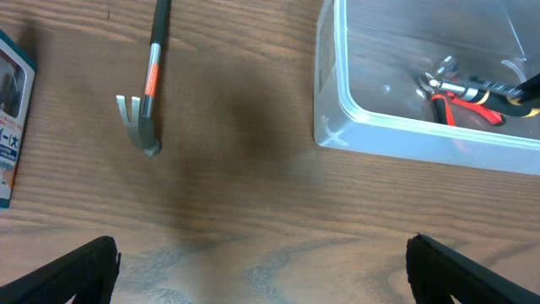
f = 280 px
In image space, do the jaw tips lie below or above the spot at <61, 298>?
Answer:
above
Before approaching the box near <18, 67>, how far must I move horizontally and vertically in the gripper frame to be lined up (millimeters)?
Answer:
214 to the left / 36 up
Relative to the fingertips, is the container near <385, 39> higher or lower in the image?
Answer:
higher
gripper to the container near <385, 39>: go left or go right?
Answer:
right
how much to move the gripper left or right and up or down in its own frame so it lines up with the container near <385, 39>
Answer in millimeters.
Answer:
139 to the right / 50 up
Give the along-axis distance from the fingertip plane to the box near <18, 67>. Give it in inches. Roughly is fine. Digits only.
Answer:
7
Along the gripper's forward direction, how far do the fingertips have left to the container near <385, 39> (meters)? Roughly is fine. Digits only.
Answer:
0.29
